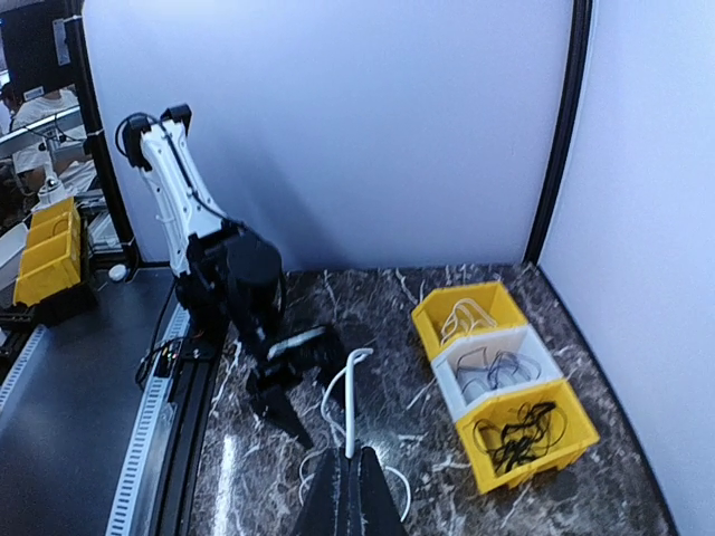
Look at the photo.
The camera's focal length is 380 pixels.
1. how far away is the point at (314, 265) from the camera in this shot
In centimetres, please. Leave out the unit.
91.5
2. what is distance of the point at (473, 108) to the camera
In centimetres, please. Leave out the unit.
70.7
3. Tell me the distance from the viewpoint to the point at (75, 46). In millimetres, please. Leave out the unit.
541
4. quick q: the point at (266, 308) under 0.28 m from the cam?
No.
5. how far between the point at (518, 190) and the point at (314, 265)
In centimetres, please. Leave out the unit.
51.9
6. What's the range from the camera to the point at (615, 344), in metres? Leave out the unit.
0.599
